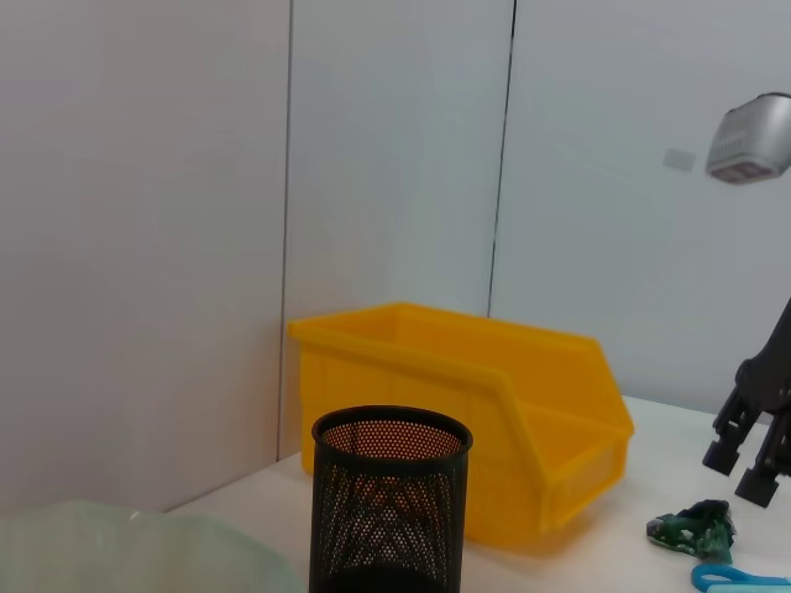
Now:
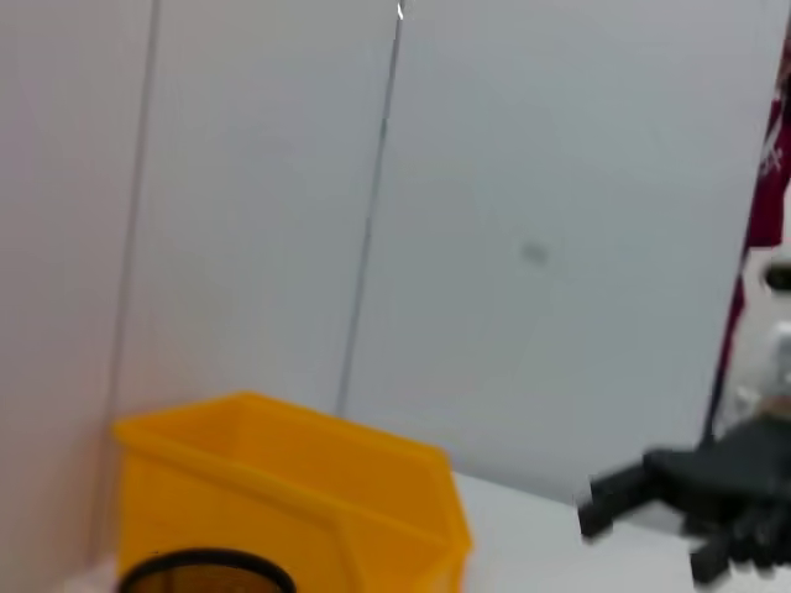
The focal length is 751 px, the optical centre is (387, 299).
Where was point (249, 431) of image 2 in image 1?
[406, 341]
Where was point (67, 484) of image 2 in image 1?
[252, 383]
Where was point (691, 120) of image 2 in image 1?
out of view
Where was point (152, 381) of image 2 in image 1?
[317, 295]
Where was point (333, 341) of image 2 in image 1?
[475, 273]
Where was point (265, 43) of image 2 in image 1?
out of view
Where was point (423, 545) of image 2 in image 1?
[583, 431]
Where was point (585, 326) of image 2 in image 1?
[738, 235]
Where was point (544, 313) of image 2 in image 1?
[693, 225]
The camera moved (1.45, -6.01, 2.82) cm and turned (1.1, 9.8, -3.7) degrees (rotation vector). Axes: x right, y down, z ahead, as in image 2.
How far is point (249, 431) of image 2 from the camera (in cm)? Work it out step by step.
In image 1: (406, 341)
Lens distortion: small
With the camera's turn undone = (406, 341) rotated by (-1.1, -9.8, 3.7) degrees = (274, 353)
Shift in y = 353 - 431 = -78 px
Pixels from centre = 353 - 299 = 54 px
Depth = (focal length * move down - pixels from centre * move ahead) / shift = (751 * (-6.01) - 54 * 2.82) / (-78) = (-4513.51 - 152.28) / (-78) = -4665.79 / (-78) = 59.8 cm
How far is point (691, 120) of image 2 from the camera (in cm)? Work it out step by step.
In image 1: out of view, so can't triangulate
Estimated depth: about 73.6 cm
